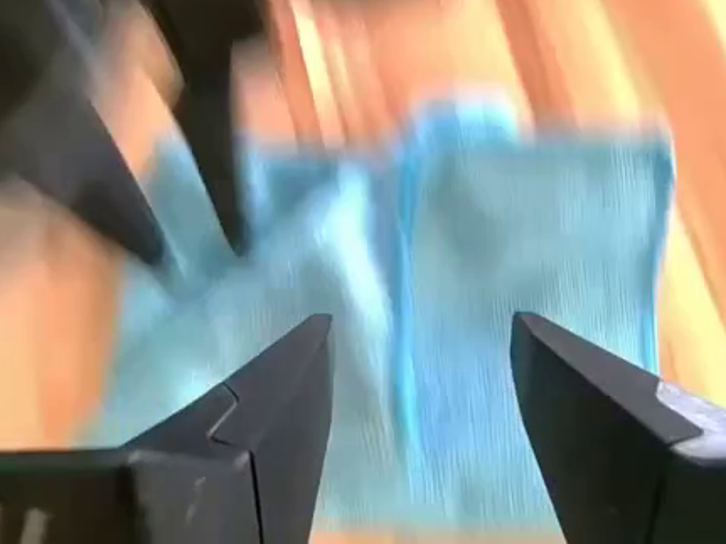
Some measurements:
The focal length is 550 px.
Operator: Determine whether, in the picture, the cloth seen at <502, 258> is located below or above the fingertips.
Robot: above
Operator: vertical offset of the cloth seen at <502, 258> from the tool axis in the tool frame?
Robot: 1.1in down
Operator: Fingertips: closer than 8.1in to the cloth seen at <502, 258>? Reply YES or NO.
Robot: YES
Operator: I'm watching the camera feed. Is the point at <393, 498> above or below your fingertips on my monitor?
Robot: below
